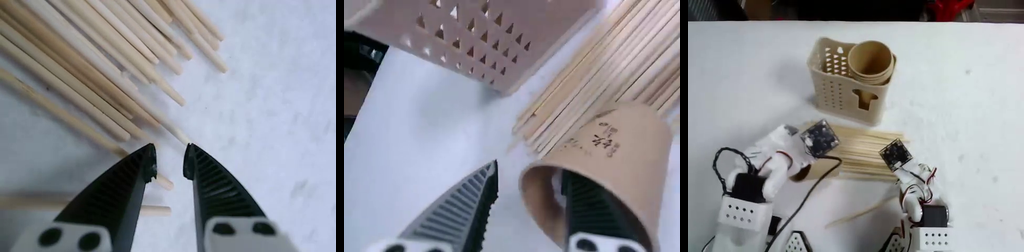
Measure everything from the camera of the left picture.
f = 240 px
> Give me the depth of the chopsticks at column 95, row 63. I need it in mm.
131 mm.
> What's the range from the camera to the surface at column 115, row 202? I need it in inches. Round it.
4 in.
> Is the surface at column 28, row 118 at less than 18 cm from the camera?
Yes.
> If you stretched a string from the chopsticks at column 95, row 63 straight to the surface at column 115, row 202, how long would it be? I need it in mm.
78 mm.
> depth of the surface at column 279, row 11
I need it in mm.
182 mm.
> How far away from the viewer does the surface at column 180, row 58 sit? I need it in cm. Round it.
16 cm.
